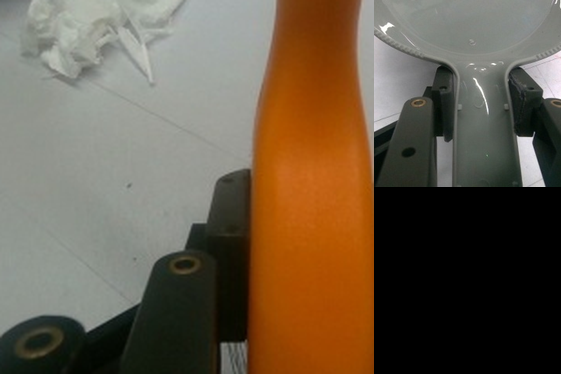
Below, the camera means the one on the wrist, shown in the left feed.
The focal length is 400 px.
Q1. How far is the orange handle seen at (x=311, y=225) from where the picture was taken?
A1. 7.0 cm

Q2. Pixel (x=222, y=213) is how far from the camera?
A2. 8.7 cm

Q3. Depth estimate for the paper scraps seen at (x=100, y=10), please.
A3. 29.2 cm

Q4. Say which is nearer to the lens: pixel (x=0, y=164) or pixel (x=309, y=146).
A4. pixel (x=309, y=146)

